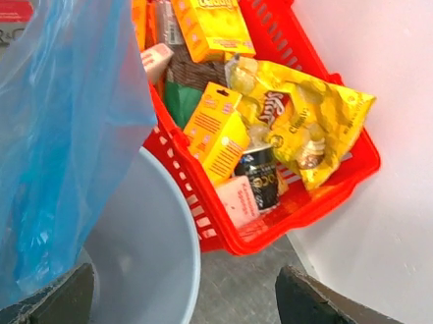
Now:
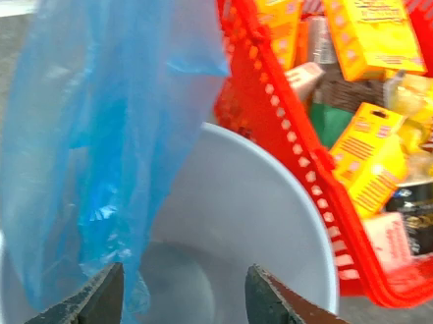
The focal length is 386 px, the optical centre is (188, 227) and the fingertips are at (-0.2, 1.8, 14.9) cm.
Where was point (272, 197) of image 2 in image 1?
[148, 188]
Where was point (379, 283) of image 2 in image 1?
[232, 237]
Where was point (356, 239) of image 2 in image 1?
[212, 203]
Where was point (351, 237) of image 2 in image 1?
[207, 202]
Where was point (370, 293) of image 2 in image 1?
[226, 246]
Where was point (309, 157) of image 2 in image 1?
[167, 137]
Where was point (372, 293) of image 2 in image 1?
[228, 245]
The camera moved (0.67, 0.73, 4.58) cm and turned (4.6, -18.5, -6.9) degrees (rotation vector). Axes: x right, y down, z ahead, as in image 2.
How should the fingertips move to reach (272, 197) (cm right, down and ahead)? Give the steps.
Match in image 1: (148, 188)
Lens distortion: too large to triangulate
Depth ≈ 33.2 cm
Right of the camera = (x - centre x) * depth / focal length = (272 - 188) * 33.2 / 386 = 7.2 cm
Down from the camera = (y - centre y) * depth / focal length = (197 - 227) * 33.2 / 386 = -2.6 cm
Offset = (right, down, depth) - fingertips = (7.2, -2.6, 33.2) - (-0.2, 1.8, 14.9) = (7.4, -4.4, 18.3) cm
Would closing now pinch that exact spot? no
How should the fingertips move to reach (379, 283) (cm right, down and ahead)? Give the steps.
Match in image 1: (232, 237)
Lens distortion: small, but the point shifts too little to triangulate reliably
Depth ≈ 33.0 cm
Right of the camera = (x - centre x) * depth / focal length = (379 - 188) * 33.0 / 386 = 16.3 cm
Down from the camera = (y - centre y) * depth / focal length = (283 - 227) * 33.0 / 386 = 4.8 cm
Offset = (right, down, depth) - fingertips = (16.3, 4.8, 33.0) - (-0.2, 1.8, 14.9) = (16.5, 3.0, 18.1) cm
Would closing now pinch that exact spot? no
